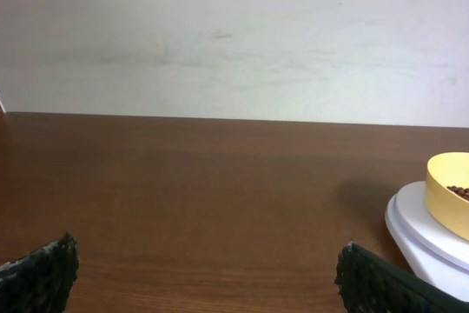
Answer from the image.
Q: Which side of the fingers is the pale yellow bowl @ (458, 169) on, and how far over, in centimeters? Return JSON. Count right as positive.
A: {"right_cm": 28.2}
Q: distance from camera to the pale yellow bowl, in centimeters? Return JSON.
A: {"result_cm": 32.0}
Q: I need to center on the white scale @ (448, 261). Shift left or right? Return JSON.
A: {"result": "right"}
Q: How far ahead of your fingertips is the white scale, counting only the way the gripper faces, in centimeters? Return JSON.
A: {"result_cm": 12.6}
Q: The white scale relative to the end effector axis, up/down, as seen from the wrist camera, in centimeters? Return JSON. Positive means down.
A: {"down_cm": 13.6}
